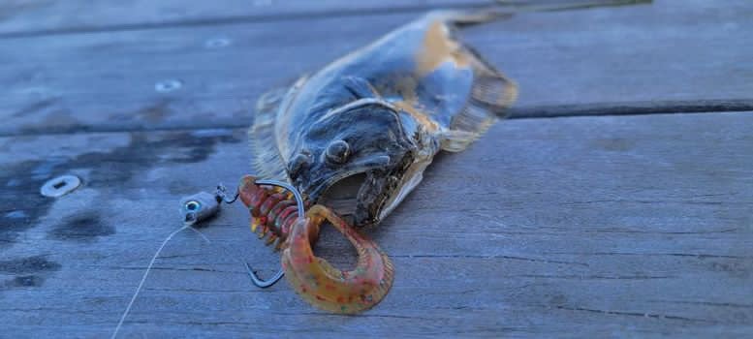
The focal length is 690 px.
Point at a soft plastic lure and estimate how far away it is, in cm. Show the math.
Position in the image: (304, 260)
Edge pixels: (240, 186), (380, 300)
Apparent size = sqrt((380 - 240)^2 + (300 - 186)^2) = 181 px
Real size: about 4.9 cm
Depth = focal length * real size / apparent size = 690 * 4.9 / 181 = 18.7 cm
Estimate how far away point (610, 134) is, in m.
0.245
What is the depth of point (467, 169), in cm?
23.5
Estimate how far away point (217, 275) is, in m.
0.197
